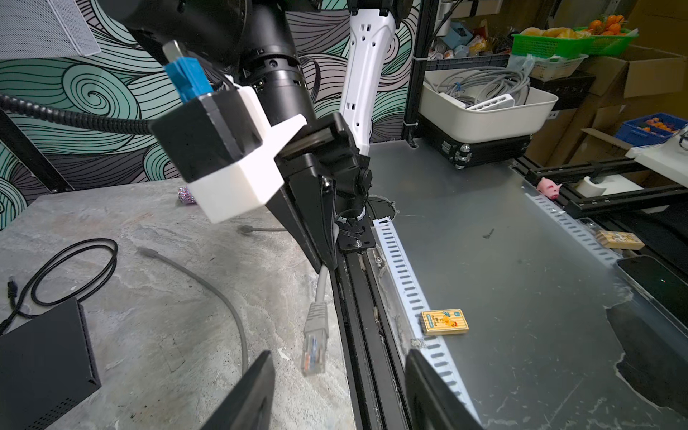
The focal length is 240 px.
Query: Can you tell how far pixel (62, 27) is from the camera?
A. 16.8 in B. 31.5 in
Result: A
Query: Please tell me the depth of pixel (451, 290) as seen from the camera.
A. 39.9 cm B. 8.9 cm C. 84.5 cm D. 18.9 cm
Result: A
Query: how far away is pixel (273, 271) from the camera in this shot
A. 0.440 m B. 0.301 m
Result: A
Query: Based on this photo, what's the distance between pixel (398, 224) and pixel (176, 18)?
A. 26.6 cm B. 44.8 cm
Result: B
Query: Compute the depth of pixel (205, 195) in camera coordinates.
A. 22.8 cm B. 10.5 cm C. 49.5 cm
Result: B
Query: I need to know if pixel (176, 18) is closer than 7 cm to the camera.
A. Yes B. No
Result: B
